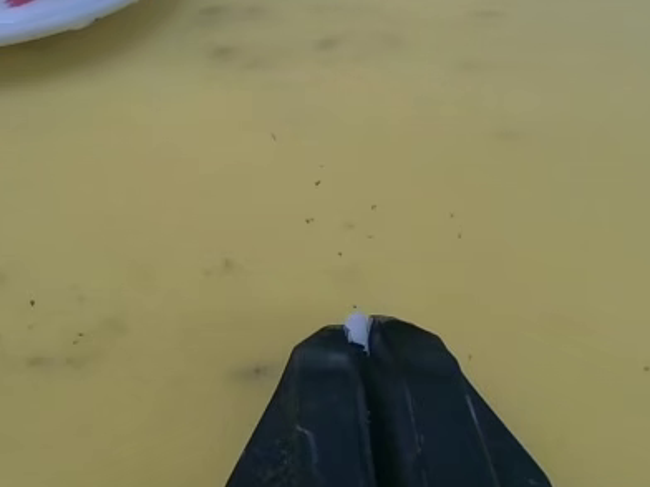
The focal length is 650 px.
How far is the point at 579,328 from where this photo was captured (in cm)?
11.3

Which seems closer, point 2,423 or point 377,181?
point 2,423

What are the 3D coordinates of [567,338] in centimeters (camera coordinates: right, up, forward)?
(4.2, -1.6, 11.1)

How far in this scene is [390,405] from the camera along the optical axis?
7.3cm

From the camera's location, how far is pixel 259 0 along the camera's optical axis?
19.9 centimetres

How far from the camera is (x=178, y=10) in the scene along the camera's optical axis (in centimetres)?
19.0

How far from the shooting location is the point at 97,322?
0.349 feet

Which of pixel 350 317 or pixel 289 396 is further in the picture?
pixel 350 317

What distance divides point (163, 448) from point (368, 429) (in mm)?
36

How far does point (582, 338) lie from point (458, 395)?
4.7 cm

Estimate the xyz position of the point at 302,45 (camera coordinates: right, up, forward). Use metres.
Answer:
(-0.006, 0.055, 0.180)

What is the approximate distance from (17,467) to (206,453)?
0.026 metres

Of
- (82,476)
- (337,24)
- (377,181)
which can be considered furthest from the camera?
(337,24)

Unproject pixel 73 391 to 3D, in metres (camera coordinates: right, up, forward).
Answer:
(-0.039, -0.023, 0.097)

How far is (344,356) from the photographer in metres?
0.081

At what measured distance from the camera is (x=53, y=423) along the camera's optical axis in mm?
92

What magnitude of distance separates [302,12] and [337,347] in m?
0.138

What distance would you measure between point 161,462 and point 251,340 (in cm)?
2.5

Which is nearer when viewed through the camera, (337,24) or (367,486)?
(367,486)

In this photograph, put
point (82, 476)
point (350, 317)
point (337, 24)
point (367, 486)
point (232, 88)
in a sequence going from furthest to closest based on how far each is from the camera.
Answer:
point (337, 24) → point (232, 88) → point (350, 317) → point (82, 476) → point (367, 486)

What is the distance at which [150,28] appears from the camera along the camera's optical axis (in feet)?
0.593

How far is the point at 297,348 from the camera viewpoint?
86 mm
